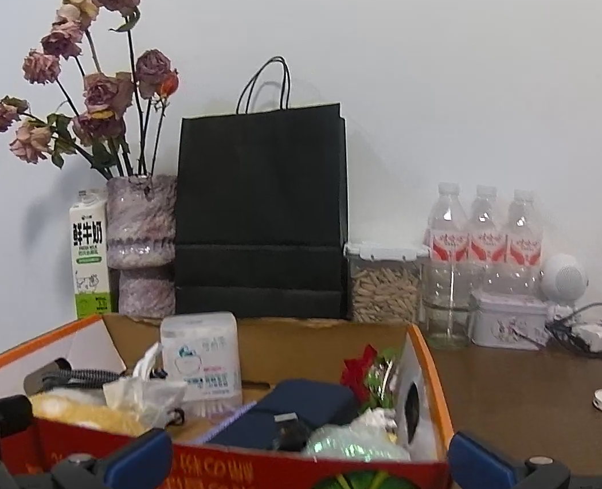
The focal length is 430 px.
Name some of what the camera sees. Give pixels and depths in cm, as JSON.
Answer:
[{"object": "counter", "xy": [541, 406], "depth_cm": 34.8}]

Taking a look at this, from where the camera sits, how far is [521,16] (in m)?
0.620

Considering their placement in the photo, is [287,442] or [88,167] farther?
[88,167]

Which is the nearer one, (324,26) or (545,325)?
(545,325)

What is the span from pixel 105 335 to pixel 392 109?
550 mm

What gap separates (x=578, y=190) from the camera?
2.046 feet

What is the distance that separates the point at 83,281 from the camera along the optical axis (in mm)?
699

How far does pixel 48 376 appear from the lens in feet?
0.936

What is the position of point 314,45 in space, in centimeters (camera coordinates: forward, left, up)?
(69.7, -2.1, 35.6)

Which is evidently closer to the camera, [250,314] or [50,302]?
[250,314]

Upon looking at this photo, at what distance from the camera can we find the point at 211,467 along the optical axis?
0.560 feet

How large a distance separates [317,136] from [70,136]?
1.421ft

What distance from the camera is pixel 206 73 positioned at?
2.422 feet

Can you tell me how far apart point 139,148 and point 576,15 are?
829mm

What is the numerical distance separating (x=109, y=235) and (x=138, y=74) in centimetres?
26.9

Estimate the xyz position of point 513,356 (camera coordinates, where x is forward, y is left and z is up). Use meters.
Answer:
(0.497, -0.281, -0.137)

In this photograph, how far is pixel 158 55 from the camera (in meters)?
0.568

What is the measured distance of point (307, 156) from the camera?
60.0cm
